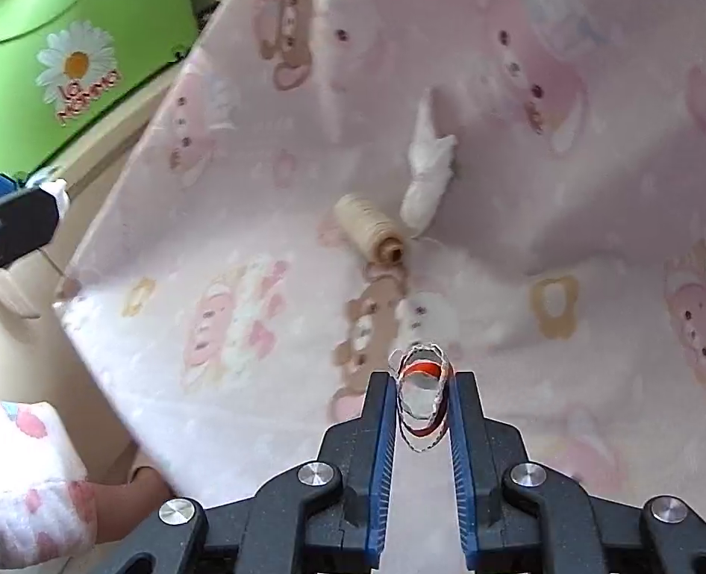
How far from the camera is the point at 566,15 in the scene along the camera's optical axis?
0.479 ft

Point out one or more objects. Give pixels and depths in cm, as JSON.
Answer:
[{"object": "tissue", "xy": [428, 172], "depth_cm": 23.3}]

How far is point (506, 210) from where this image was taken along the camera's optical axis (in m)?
0.223

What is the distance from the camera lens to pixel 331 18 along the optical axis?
0.677 feet

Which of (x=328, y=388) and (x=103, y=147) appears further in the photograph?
(x=103, y=147)

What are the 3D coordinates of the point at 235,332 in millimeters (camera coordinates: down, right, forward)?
(26, -67, 252)

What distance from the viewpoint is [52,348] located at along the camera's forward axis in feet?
1.687

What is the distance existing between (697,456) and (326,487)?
0.160 m

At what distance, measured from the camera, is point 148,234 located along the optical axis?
1.041ft

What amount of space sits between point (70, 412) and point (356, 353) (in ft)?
1.836

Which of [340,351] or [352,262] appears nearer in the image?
[340,351]

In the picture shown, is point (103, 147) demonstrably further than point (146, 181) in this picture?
Yes

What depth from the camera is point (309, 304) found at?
0.250 meters

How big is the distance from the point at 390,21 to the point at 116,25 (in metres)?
0.466

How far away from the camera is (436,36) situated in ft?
0.672

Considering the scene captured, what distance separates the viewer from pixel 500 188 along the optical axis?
0.733ft

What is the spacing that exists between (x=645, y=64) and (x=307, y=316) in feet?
0.666

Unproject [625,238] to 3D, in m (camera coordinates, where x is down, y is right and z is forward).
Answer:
(-0.022, 0.128, 0.188)
